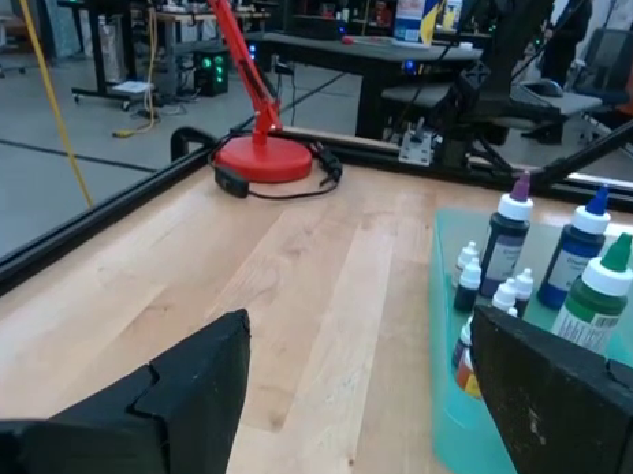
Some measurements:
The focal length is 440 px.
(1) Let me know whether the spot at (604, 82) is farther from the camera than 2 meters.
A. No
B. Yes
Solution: B.
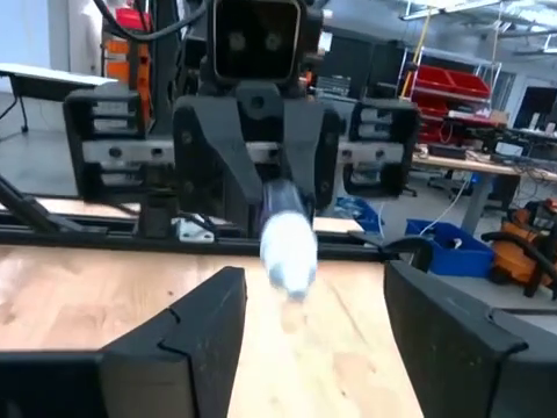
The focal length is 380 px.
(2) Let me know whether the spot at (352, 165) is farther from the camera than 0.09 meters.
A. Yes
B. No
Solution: A.
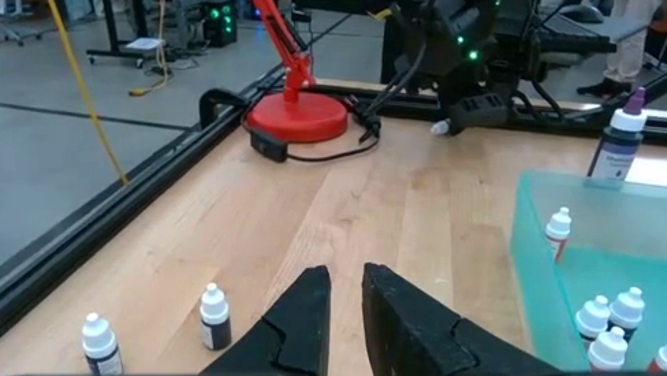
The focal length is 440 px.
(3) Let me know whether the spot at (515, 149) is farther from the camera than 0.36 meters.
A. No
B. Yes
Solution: B.
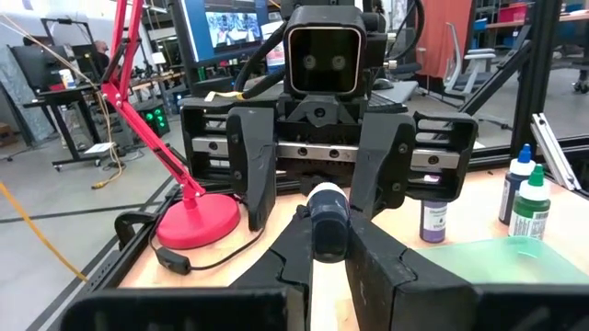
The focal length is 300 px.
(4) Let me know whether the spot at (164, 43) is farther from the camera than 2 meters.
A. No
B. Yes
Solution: B.
